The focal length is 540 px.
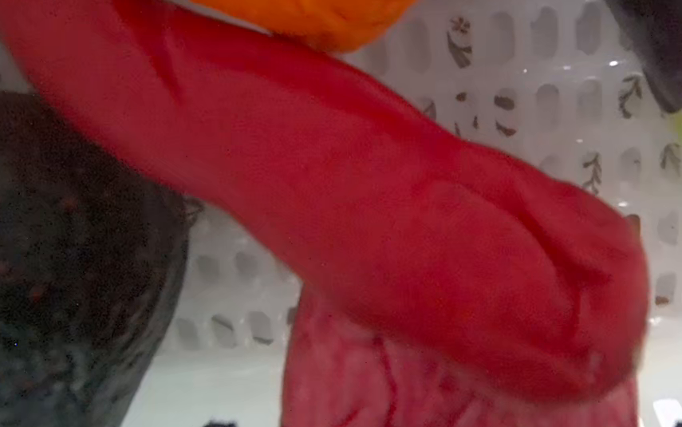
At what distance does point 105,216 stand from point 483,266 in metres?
0.07

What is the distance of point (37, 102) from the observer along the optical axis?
106 millimetres

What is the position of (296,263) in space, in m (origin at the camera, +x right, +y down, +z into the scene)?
(-0.005, 0.006, 0.077)

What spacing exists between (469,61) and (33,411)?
100mm

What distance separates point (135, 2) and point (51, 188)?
33 mm

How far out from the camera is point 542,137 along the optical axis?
0.12 metres

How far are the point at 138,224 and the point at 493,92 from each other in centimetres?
7.7

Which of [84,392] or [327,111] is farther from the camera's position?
[84,392]

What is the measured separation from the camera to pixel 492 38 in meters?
0.12

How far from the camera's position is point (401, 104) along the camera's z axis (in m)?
0.07

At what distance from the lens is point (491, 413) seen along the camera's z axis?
76mm

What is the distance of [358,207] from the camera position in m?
0.07

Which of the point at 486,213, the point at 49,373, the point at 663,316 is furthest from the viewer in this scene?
the point at 663,316

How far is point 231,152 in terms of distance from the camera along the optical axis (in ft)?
0.26

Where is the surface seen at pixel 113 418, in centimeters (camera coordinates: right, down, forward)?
(-3.9, 3.4, 11.2)

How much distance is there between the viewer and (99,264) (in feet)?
0.33

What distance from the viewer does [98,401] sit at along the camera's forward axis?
10.6 cm

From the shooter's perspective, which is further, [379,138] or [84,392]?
[84,392]

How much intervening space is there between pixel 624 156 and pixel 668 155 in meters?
0.01

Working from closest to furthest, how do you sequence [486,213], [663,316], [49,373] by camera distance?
1. [486,213]
2. [49,373]
3. [663,316]

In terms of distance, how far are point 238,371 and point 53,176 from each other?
0.266 feet

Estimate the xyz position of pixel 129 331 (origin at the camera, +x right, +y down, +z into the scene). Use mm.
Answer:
(-35, 18, 106)

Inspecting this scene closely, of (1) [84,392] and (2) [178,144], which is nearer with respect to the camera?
(2) [178,144]
